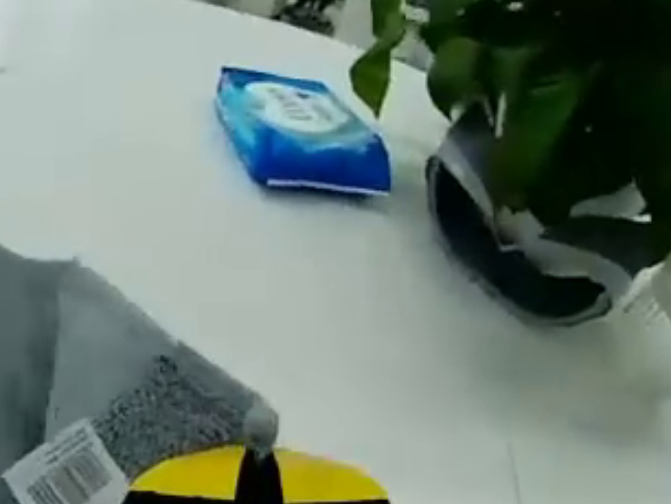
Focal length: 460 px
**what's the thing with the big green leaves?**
a potted plant

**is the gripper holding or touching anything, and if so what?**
it looks to be at a grey fabric item with a barcode label

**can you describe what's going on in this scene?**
a white tabletop has a shiny blue packet on it, with a leafy green plant in a pot off to the right. a grey fabric item with a barcode label is in the lower left, next to a yellow and black shape at the bottom edge. the picture is a bit blurry.

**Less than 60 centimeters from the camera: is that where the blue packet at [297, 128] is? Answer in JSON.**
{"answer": true}

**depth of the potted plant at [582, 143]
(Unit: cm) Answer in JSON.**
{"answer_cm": 21}

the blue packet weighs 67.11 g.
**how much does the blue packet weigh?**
the blue packet weighs 67.11 g.

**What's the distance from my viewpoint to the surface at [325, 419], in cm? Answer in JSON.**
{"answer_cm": 19}

